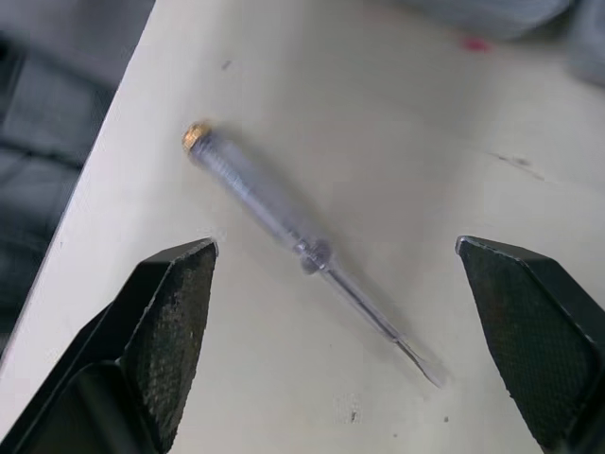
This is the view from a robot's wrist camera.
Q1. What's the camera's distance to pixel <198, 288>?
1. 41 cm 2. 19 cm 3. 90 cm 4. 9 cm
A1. 4. 9 cm

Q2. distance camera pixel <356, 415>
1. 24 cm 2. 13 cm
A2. 2. 13 cm

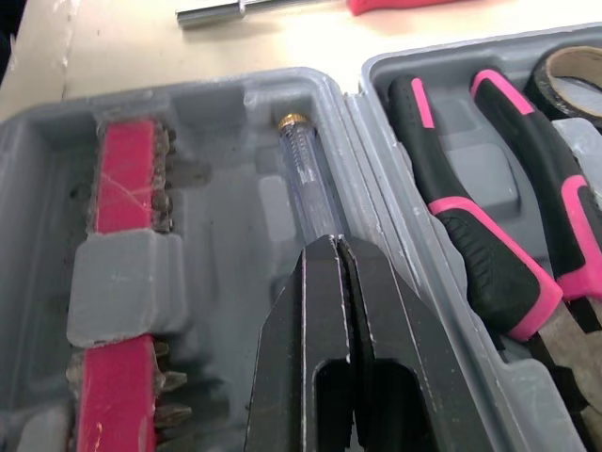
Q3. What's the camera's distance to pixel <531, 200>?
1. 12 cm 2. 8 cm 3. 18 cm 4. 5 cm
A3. 1. 12 cm

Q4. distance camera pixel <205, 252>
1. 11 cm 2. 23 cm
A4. 1. 11 cm

